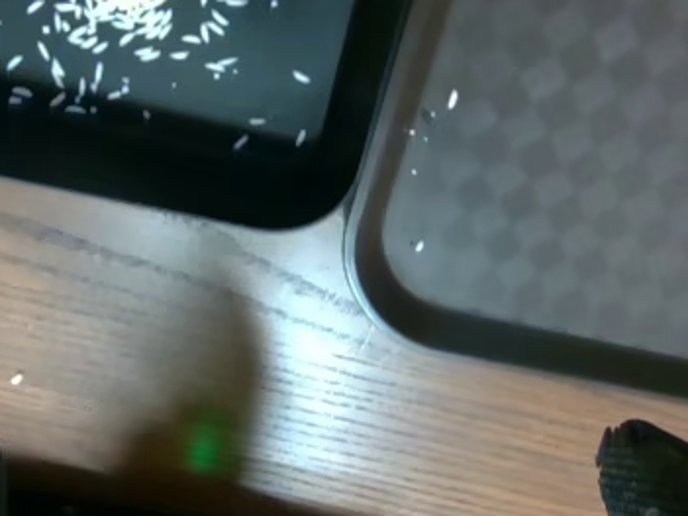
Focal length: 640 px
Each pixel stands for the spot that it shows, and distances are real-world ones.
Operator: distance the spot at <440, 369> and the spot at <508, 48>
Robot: Roughly 0.132 metres.
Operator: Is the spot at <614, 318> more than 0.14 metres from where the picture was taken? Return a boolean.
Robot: True
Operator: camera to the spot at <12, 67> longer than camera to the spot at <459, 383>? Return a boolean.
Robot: False
